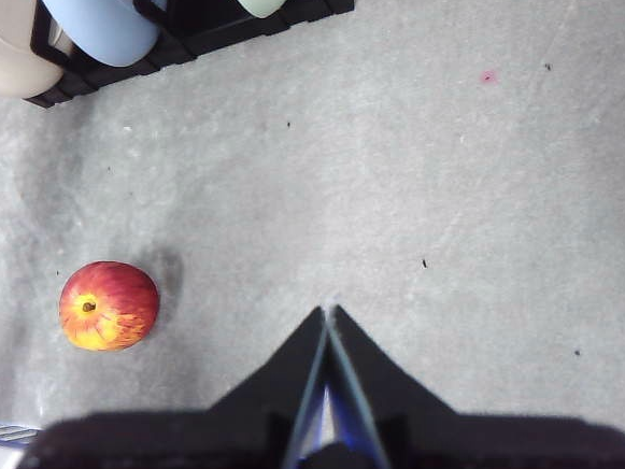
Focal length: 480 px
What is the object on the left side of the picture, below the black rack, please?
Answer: It is a red and yellow apple, or a model of one.
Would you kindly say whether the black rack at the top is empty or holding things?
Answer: Holding things.
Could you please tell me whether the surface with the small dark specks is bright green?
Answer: No, it's grey.
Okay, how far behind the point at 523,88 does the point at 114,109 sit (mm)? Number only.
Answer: 206
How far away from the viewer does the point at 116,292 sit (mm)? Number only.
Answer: 391
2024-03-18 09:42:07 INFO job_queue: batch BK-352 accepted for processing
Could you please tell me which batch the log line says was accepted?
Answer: The log line says batch BK-352 was accepted.
